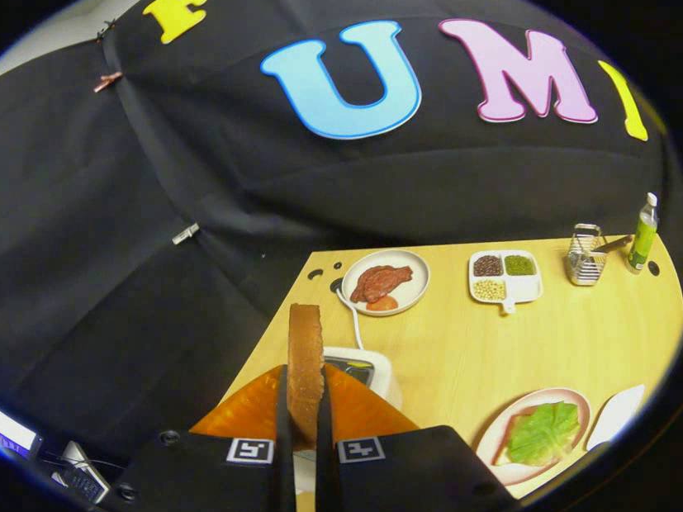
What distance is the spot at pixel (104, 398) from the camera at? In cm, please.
41.4 centimetres.
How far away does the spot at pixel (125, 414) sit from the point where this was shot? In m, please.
0.452 metres.
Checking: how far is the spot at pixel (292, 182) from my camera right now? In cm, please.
72.6 centimetres.
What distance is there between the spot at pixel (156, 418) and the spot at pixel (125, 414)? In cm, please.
10.7 centimetres.
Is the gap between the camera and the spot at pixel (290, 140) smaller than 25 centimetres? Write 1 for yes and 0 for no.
0
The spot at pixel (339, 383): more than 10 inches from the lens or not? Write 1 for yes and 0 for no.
0
